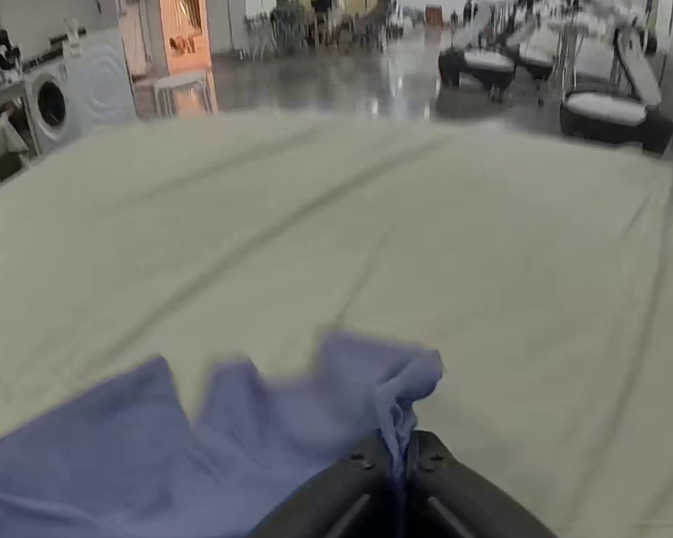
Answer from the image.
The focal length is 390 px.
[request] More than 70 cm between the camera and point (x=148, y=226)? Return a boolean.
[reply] False
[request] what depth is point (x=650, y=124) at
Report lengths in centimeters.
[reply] 160.6 cm.
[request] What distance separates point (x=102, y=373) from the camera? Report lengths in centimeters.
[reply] 27.6 cm.
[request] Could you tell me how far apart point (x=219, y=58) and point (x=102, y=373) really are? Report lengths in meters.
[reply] 7.798 m.
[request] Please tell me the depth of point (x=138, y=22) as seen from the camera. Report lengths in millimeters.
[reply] 6098 mm.
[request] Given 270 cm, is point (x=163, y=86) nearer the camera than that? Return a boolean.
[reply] True
